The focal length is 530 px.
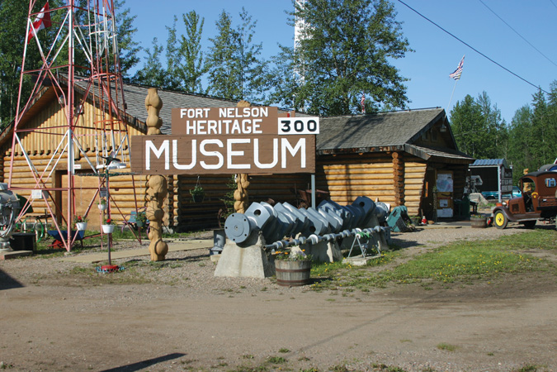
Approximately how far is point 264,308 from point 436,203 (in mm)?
19655

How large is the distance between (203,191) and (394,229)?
24.2ft

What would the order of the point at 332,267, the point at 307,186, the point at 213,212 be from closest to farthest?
1. the point at 332,267
2. the point at 213,212
3. the point at 307,186

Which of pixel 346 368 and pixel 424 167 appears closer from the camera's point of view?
pixel 346 368

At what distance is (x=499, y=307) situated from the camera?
816 cm

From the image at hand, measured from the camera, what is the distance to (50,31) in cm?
4200

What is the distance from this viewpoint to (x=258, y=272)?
11.0 meters

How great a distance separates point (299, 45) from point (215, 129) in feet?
112

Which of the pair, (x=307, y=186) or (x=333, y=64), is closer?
(x=307, y=186)

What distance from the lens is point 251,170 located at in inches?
489

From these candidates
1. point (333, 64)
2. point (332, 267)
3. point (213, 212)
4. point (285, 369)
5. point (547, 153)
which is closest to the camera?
point (285, 369)

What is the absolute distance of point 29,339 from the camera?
661cm

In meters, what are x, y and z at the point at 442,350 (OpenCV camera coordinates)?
(1.85, 1.85, 6.02)

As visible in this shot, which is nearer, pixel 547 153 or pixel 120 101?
pixel 120 101

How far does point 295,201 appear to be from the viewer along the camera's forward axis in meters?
25.5

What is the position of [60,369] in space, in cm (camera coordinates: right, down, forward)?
(-225, 189, 551)

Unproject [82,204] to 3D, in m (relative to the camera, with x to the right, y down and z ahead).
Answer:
(-8.14, 0.77, 22.22)

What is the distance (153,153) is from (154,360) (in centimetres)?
752

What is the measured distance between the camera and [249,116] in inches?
494

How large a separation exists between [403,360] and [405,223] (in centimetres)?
1607

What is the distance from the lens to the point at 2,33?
36.0 metres

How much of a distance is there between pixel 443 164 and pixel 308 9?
60.8 feet

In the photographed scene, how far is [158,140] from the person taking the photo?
1268cm
